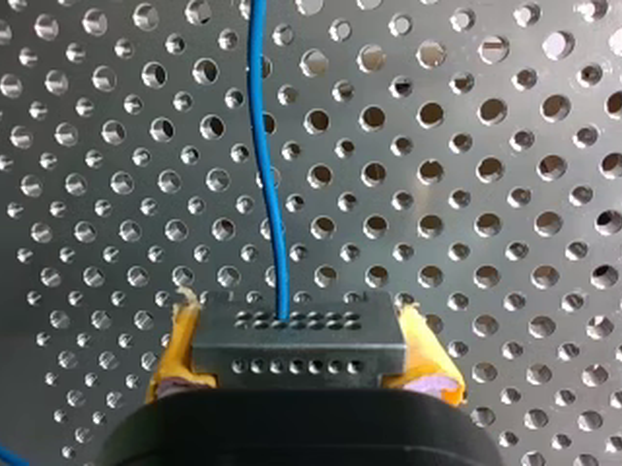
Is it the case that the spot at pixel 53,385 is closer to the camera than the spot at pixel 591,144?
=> no
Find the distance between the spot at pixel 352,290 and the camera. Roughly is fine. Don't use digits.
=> twenty-three centimetres
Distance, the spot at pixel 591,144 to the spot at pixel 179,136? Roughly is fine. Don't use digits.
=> fifteen centimetres
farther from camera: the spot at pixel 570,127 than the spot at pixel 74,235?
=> no
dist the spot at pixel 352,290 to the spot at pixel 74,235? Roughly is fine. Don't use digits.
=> twelve centimetres
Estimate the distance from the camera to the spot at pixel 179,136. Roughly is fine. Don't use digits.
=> twenty-two centimetres
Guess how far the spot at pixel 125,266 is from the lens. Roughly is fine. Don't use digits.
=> twenty-four centimetres
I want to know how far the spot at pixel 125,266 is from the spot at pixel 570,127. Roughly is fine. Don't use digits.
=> eighteen centimetres
